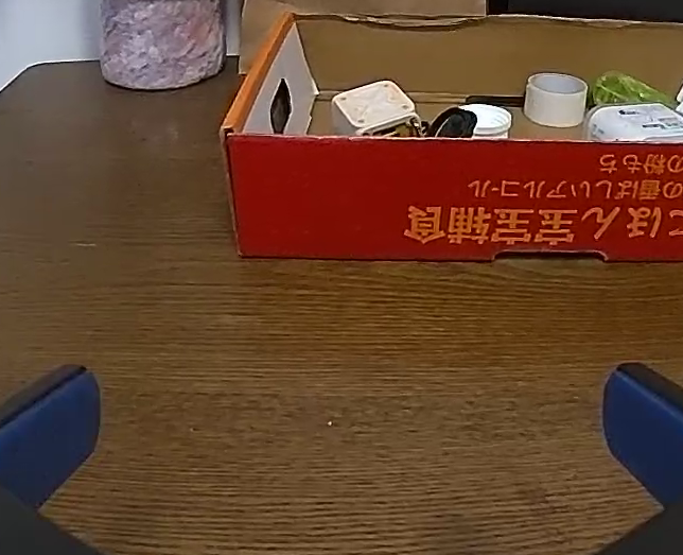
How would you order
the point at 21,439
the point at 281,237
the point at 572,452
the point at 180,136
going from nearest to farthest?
the point at 21,439
the point at 572,452
the point at 281,237
the point at 180,136

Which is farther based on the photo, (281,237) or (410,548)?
(281,237)

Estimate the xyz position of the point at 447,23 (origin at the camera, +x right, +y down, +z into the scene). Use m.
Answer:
(0.078, -0.186, 0.561)

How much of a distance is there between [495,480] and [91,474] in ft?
0.502

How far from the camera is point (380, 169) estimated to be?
0.379m

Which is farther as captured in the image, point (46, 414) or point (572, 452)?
point (572, 452)

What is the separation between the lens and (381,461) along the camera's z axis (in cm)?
29.8

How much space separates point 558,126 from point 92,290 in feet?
1.136

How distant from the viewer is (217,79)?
656 mm

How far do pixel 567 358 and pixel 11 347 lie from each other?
0.258 metres

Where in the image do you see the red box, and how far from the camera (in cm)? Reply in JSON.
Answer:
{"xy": [528, 201], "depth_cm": 38.4}

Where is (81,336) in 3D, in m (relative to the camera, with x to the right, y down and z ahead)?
(-0.124, 0.030, 0.364)

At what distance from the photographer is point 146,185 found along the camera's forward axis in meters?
0.495

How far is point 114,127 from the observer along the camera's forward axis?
1.878 ft

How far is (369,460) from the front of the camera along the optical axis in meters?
0.298

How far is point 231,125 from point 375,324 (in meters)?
0.119

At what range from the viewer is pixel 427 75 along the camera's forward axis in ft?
1.924

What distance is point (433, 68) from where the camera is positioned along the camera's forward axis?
58.2cm
